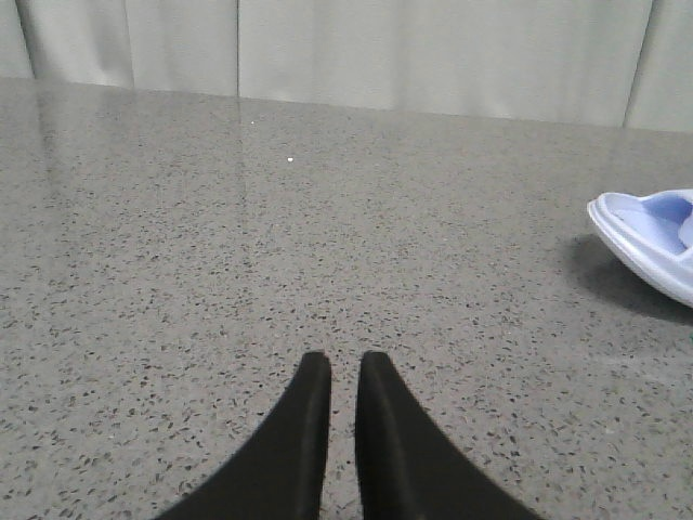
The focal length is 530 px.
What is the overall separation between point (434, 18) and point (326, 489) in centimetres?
52.3

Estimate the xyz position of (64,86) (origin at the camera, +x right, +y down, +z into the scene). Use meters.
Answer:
(-0.321, -0.173, 0.612)

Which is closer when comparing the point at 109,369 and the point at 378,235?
the point at 109,369

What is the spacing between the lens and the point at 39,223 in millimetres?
320

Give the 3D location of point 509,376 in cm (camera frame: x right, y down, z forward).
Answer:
(6.9, 5.8, 22.7)

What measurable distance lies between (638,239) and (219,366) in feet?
0.70

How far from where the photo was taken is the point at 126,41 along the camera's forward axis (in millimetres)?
599

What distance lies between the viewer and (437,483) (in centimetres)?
6.9

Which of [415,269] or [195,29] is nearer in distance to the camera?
[415,269]

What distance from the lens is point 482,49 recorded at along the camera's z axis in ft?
1.93

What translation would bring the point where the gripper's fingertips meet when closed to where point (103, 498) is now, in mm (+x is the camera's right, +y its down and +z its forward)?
(-74, 47, 49)

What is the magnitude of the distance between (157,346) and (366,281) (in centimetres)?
11.0

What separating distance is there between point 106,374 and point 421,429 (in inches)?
6.69

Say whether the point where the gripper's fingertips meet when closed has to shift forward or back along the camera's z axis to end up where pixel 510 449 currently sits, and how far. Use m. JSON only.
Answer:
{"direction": "forward", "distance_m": 0.077}

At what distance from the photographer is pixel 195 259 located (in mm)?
295

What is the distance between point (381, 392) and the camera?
0.306 ft

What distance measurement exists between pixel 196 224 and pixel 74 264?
7.4 cm

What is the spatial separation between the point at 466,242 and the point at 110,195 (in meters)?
0.24

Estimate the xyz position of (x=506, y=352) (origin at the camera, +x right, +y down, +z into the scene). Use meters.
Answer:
(0.072, 0.051, 0.241)

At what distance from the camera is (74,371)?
21.3 cm

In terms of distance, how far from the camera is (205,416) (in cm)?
19.7

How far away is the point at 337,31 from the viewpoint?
580 millimetres

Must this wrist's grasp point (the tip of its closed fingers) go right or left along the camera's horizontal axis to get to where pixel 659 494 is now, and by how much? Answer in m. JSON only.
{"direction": "right", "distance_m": 0.105}

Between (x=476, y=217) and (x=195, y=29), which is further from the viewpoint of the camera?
(x=195, y=29)

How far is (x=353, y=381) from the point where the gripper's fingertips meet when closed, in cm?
10.5

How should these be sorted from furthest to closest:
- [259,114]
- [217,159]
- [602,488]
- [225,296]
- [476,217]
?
[259,114] → [217,159] → [476,217] → [225,296] → [602,488]

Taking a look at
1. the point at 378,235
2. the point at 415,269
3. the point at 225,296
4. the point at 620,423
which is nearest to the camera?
the point at 620,423
